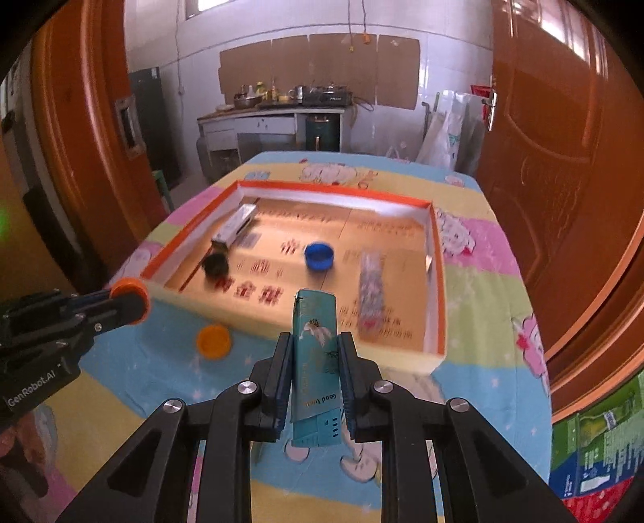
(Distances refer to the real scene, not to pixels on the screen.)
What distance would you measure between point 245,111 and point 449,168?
1448mm

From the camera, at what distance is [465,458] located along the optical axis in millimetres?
42

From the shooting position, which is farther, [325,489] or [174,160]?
[174,160]

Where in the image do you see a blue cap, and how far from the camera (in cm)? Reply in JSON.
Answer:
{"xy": [319, 256], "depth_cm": 25.6}

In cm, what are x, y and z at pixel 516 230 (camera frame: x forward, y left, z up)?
(56.9, -60.6, 13.7)

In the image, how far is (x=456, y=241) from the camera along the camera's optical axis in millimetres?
295

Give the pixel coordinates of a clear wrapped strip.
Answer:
(371, 290)

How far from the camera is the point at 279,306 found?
0.228 metres

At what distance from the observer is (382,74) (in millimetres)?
1454

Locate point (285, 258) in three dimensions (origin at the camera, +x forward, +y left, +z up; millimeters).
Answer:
(269, 34, 19)

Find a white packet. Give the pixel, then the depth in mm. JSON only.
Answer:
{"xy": [236, 227], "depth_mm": 291}

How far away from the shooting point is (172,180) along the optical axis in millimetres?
2382

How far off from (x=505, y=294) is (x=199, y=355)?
327mm

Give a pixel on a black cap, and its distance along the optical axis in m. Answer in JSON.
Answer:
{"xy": [215, 264], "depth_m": 0.255}

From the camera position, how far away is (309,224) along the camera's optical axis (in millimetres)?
315

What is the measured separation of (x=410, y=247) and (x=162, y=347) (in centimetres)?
28.4

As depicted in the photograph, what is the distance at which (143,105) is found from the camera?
1.593 metres

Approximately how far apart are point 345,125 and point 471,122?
3.009ft

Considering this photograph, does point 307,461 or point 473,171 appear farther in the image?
point 473,171

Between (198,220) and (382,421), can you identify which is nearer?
(382,421)

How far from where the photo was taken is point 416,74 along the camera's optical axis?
1.368 metres

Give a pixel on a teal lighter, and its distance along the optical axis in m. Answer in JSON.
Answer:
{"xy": [316, 362], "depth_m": 0.109}
